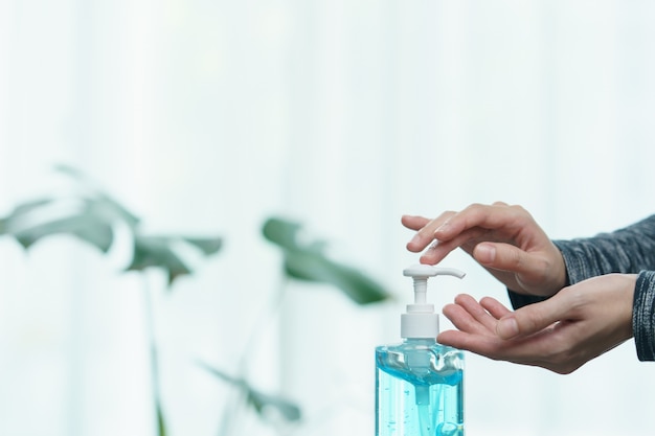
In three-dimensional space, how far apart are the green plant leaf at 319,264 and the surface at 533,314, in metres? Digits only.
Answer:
0.84
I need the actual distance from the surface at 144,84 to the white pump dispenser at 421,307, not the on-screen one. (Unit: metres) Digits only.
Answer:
1.09
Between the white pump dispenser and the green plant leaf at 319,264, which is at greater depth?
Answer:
green plant leaf
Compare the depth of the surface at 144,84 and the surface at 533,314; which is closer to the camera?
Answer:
surface at 533,314
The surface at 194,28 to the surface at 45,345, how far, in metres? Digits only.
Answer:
0.57
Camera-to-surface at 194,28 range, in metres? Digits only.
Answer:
2.02
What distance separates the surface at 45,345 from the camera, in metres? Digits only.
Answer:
1.96
